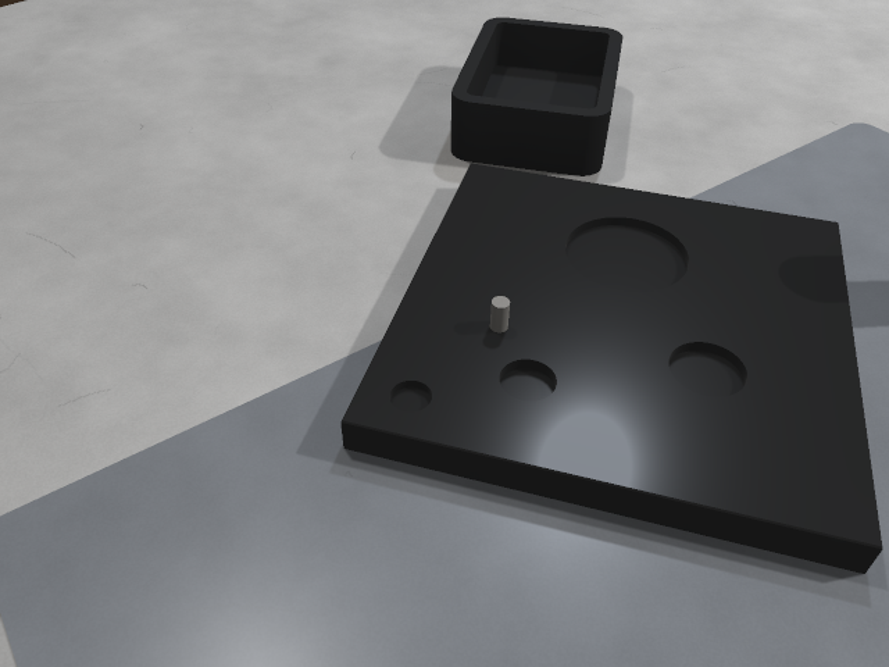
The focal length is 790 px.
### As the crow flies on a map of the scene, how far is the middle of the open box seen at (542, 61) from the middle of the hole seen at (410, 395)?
22 cm.

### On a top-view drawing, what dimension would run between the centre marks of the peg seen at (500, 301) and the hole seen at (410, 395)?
4 cm.

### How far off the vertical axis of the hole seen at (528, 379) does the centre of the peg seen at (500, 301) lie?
3 cm.

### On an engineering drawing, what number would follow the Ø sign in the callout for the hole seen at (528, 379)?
2 cm.

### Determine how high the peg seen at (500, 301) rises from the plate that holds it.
1 cm.

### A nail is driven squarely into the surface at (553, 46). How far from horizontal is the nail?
0 degrees.

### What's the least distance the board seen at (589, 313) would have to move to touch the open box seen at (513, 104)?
2 cm.

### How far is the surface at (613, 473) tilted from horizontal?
0 degrees.

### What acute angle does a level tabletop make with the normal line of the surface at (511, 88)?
90 degrees.

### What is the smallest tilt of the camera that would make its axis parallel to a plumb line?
47 degrees.

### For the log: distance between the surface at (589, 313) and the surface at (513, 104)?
13 cm.

